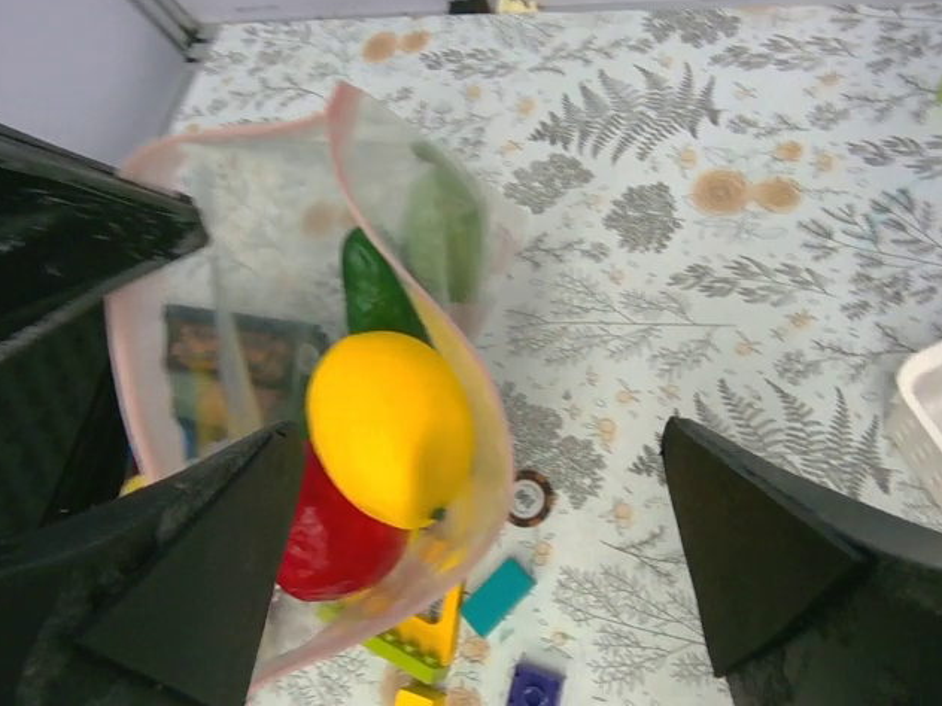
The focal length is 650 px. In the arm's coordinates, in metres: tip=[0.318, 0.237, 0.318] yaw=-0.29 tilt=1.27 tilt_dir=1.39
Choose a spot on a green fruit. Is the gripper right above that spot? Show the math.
Green fruit: pixel (379, 310)
Going straight down, the gripper lands at: (639, 548)
Error right in the image ≈ -0.067 m
Error up in the image ≈ 0.073 m
Image right, in the arm's axes = (cos(yaw), sin(yaw)) = (cos(-0.29), sin(-0.29)) = (0.958, -0.286)
Image up, in the arm's axes = (-sin(yaw), cos(yaw)) = (0.286, 0.958)
Move = error right × image right + error up × image up = -0.067 × (0.958, -0.286) + 0.073 × (0.286, 0.958) = (-0.043, 0.089) m
Target = tip + move = (0.318, 0.237) + (-0.043, 0.089) = (0.275, 0.326) m
Distance to move = √((-0.043)² + 0.089²) = 0.099 m
Lined up (within 0.02 m)? 0.099 ≥ 0.02, so no
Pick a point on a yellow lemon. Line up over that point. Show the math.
Yellow lemon: pixel (388, 404)
Going straight down, the gripper lands at: (639, 548)
Error right in the image ≈ -0.058 m
Error up in the image ≈ 0.032 m
Image right, in the arm's axes = (cos(yaw), sin(yaw)) = (cos(-0.29), sin(-0.29)) = (0.958, -0.286)
Image up, in the arm's axes = (-sin(yaw), cos(yaw)) = (0.286, 0.958)
Move = error right × image right + error up × image up = -0.058 × (0.958, -0.286) + 0.032 × (0.286, 0.958) = (-0.046, 0.047) m
Target = tip + move = (0.318, 0.237) + (-0.046, 0.047) = (0.272, 0.284) m
Distance to move = √((-0.046)² + 0.047²) = 0.066 m
Lined up before moving (within 0.02 m)? 0.066 ≥ 0.02, so no
